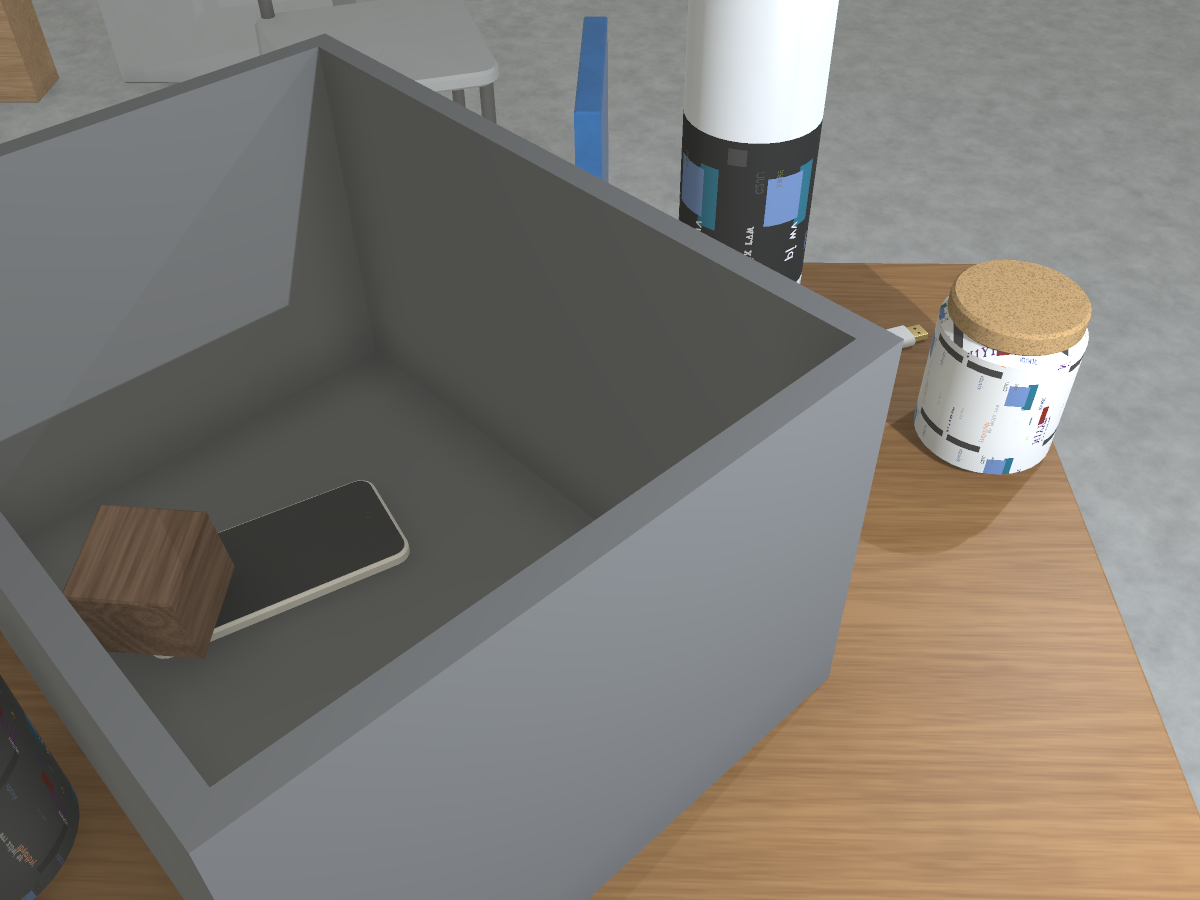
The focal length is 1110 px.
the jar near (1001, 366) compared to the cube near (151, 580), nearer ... The cube
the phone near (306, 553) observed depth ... 24.6 inches
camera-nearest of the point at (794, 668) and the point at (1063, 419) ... The point at (794, 668)
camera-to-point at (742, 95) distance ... 25.7 inches
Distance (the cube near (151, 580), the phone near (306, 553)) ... 4.0 inches
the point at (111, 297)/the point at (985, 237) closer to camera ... The point at (111, 297)
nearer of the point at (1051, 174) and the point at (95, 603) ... The point at (95, 603)
